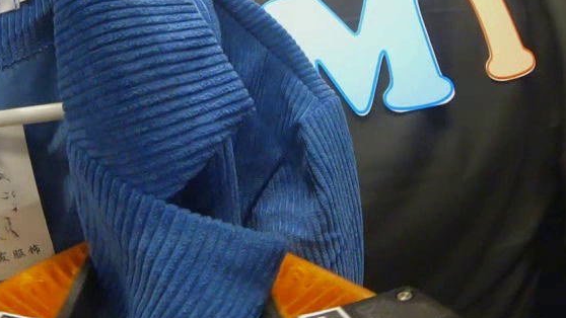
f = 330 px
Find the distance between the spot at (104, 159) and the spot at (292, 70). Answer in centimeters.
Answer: It's about 9.5 centimeters.
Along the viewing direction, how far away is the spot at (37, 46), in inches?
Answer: I'd say 3.5 inches.
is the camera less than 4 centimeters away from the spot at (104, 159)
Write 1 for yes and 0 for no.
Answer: 0
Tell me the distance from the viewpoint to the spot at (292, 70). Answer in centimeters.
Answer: Around 14.2 centimeters.
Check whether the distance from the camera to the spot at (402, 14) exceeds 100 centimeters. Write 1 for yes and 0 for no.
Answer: 0
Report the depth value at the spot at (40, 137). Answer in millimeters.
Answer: Maybe 101 millimeters.
